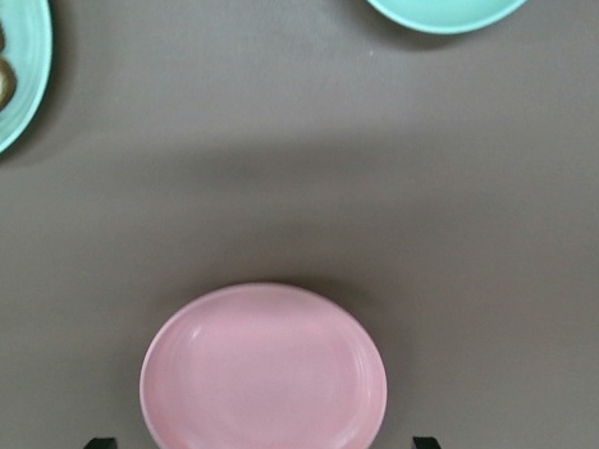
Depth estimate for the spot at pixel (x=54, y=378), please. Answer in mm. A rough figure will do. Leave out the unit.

406

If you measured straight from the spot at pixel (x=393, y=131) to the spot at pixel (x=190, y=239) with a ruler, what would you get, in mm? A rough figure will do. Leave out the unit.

169

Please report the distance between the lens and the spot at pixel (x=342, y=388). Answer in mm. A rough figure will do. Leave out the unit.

407

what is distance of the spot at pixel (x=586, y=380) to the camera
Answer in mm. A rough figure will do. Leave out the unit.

414

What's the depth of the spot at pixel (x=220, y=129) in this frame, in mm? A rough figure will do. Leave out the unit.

355

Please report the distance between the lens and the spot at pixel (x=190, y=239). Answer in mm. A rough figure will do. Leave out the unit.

376

